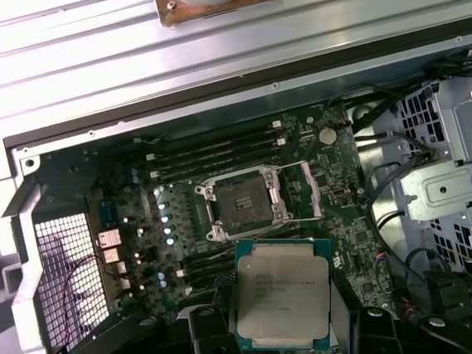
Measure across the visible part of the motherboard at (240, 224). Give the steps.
True span: about 28.4 cm
Edge pixels: (112, 249), (362, 202)
Span in the image = sqrt((362 - 112)^2 + (249 - 202)^2) = 254 px
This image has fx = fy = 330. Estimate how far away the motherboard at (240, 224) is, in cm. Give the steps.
Distance from the camera = focal length * true span / span in the image = 330 * 28.4 / 254 = 36.9 cm
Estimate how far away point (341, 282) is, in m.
0.145
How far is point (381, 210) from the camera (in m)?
0.391
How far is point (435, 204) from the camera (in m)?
0.300
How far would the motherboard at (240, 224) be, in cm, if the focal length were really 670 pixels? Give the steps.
Distance from the camera = focal length * true span / span in the image = 670 * 28.4 / 254 = 74.9 cm
